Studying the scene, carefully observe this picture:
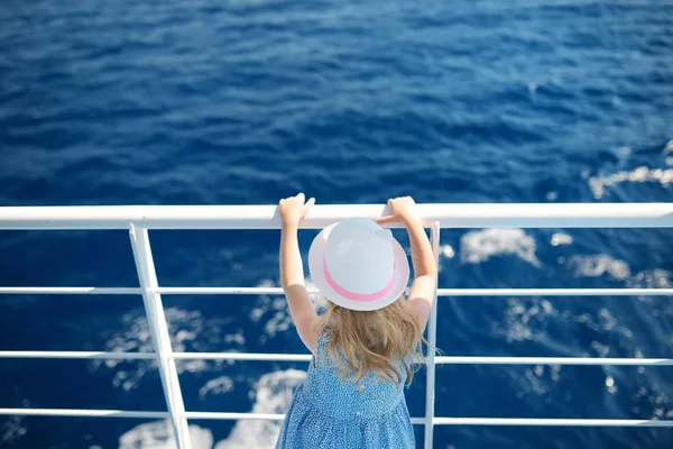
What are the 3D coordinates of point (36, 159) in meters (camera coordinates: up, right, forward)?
(0.63, -2.93, 6.09)

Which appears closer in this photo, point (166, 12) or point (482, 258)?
point (482, 258)

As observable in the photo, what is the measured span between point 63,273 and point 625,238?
4.43m

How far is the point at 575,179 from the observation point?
555cm

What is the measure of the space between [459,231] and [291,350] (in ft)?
5.69

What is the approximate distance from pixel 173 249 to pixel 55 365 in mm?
1260

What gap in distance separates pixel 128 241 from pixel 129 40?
389cm

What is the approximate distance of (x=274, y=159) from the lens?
6.03m

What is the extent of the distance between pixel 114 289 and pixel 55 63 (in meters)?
6.92

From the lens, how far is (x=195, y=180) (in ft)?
19.1

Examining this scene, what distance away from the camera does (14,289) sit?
1717 millimetres

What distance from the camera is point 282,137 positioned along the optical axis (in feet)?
20.7

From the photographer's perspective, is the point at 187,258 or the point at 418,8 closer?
the point at 187,258

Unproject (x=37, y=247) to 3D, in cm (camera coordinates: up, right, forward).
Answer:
(-19, -246, 514)

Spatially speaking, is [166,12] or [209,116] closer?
[209,116]

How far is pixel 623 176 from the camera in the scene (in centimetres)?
557

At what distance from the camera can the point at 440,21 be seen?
813 centimetres

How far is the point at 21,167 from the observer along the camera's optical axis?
598cm

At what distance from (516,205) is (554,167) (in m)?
4.55

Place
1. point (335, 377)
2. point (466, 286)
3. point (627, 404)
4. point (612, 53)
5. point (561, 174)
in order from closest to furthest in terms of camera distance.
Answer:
point (335, 377) → point (627, 404) → point (466, 286) → point (561, 174) → point (612, 53)

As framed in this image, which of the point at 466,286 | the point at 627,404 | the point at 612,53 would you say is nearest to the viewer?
the point at 627,404

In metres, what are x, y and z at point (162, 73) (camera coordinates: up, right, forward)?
(1.76, -2.04, 7.29)

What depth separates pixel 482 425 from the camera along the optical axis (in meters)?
3.74
